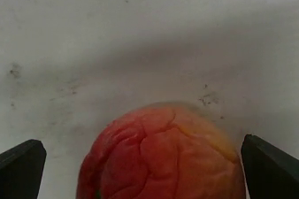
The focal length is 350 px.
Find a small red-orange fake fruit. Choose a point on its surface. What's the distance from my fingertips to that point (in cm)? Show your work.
Where the fingertips would meet: pixel (141, 146), depth ≈ 14.9 cm
Small red-orange fake fruit: pixel (161, 192), depth ≈ 11.7 cm
Forward = object depth − fingertip depth = 11.7 − 14.9 = -3.2 cm
Right of the fingertips ≈ 0.8 cm
Down from the fingertips ≈ 1.1 cm
Total distance = √(forward² + right² + down²) = √((-3.2)² + 0.8² + 1.1²) = 3.5 cm
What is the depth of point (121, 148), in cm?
12.7
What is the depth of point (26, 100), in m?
0.176
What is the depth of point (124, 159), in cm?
12.5
